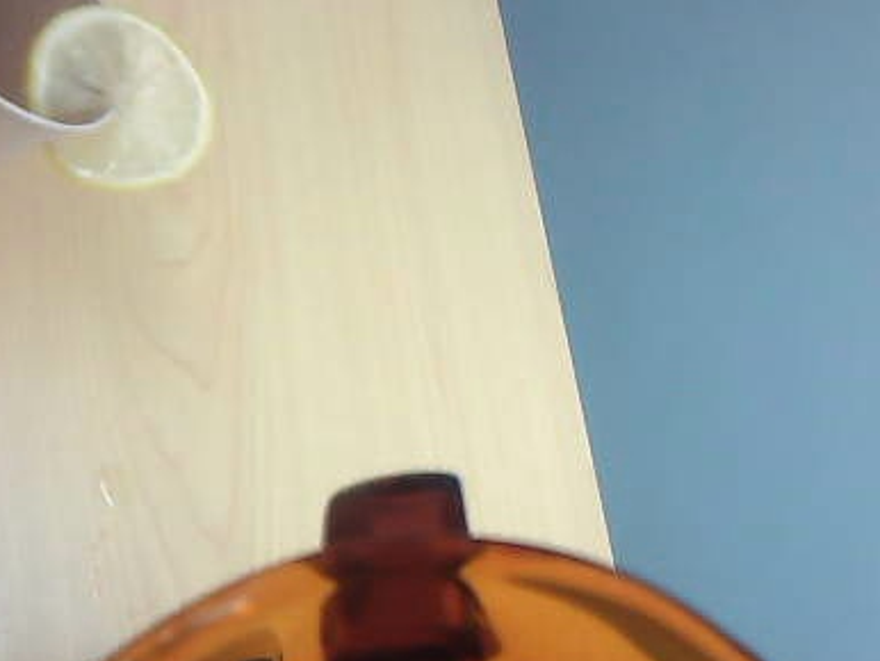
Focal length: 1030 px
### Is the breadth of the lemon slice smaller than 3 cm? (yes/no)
No

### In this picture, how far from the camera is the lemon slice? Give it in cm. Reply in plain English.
The range from the camera to the lemon slice is 32.3 cm.

